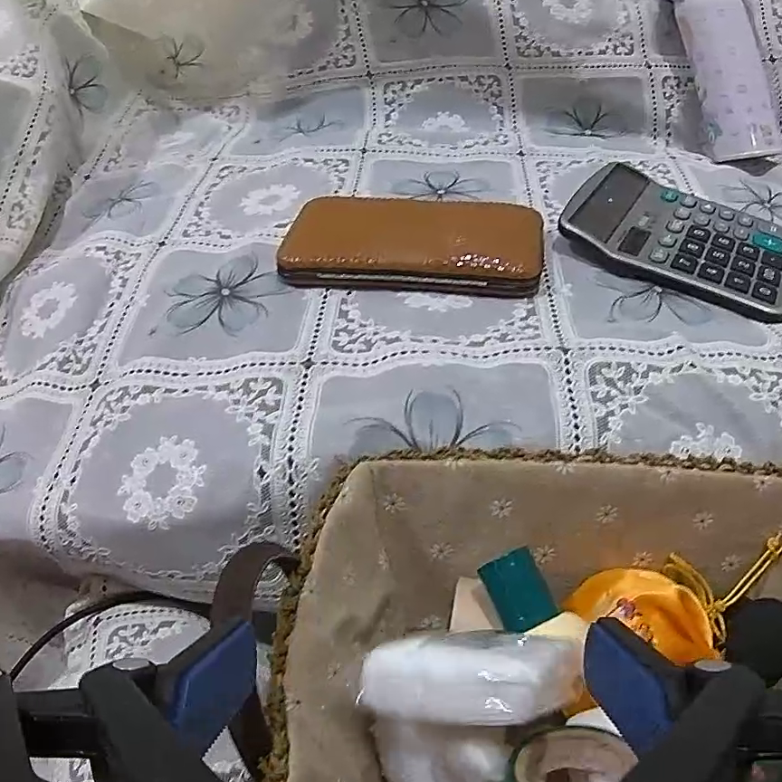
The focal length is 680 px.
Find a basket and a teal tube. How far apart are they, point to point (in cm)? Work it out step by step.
Basket: pixel (598, 467), depth ≈ 27.5 cm
Teal tube: pixel (517, 589), depth ≈ 25.3 cm
Difference in the image plane ≈ 6.0 cm
Depth difference = 27.5 - 25.3 = 2.2 cm
Distance = sqrt(difference in the image plane^2 + depth difference^2) = sqrt(6.0^2 + 2.2^2) = 6.4 cm
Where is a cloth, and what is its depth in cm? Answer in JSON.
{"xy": [200, 390], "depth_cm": 32.1}
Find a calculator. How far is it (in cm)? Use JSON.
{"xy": [684, 241], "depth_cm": 37.0}
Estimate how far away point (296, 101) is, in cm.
54.6
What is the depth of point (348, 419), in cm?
29.5
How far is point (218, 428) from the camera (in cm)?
30.1
